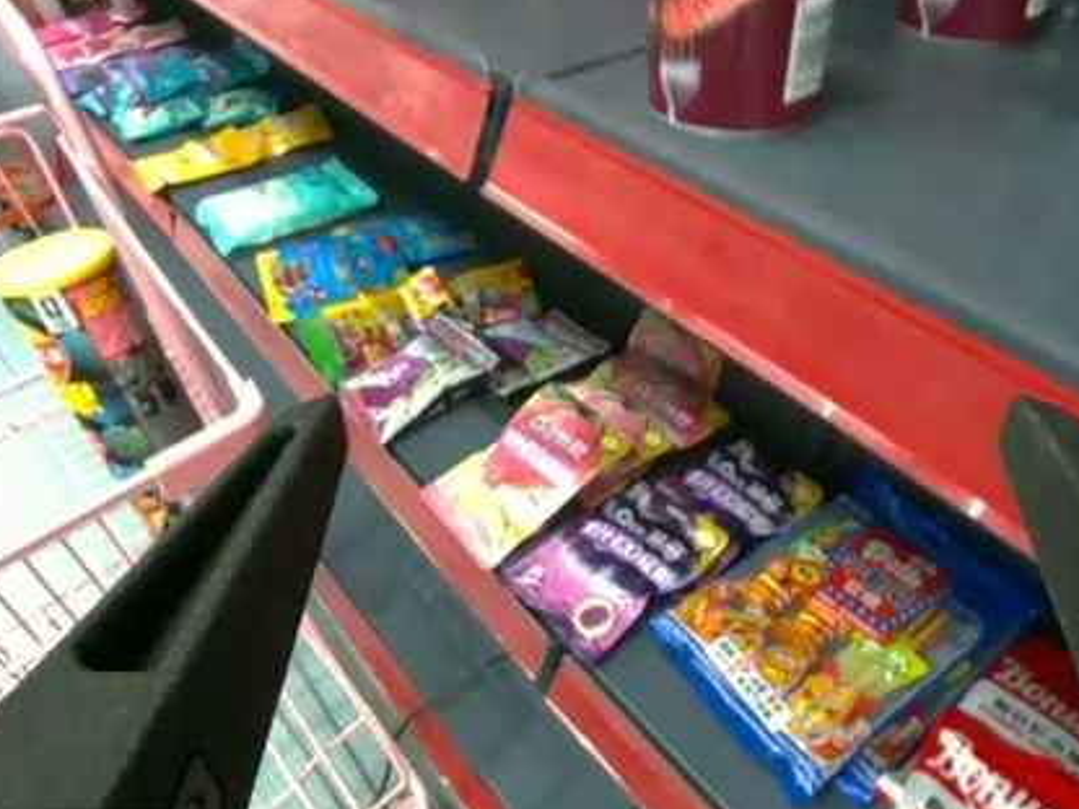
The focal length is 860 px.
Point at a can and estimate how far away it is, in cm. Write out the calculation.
Pixel: (740, 37)
Edge pixels: (649, 59), (826, 59)
Size in pixels = 826 - 649 = 177 px
True size ≈ 6.0 cm
Distance = focal length · true size / size in pixels = 860 · 6.0 / 177 = 29.2 cm
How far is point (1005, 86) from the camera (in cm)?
34.9
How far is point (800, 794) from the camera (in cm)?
54.0
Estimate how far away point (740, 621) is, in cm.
61.3
